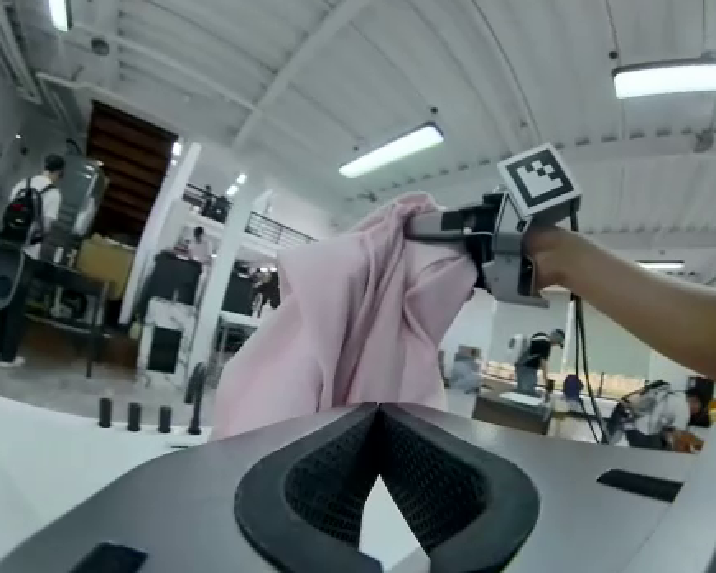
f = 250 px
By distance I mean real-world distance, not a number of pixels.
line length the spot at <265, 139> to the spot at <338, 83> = 134 cm
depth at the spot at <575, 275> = 20 cm
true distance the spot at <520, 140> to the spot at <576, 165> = 55 cm
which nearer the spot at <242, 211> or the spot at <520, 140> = The spot at <520, 140>
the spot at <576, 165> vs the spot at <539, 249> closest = The spot at <539, 249>
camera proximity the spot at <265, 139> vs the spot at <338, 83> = The spot at <338, 83>
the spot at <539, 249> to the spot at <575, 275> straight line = 5 cm
